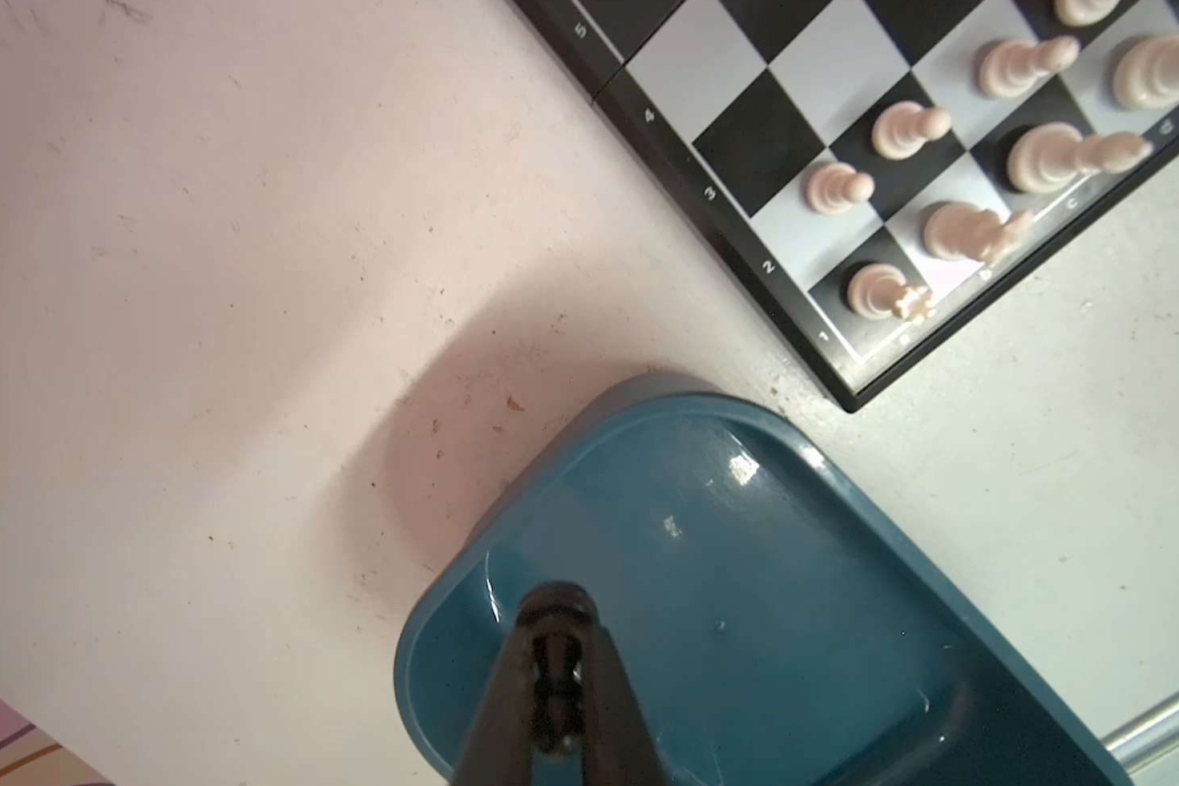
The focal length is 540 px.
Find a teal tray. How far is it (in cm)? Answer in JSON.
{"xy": [818, 594], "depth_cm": 23.2}
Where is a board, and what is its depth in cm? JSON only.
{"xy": [777, 53], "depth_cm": 17.2}
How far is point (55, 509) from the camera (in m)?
0.251
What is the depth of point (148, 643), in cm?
26.7
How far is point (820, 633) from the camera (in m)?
0.237
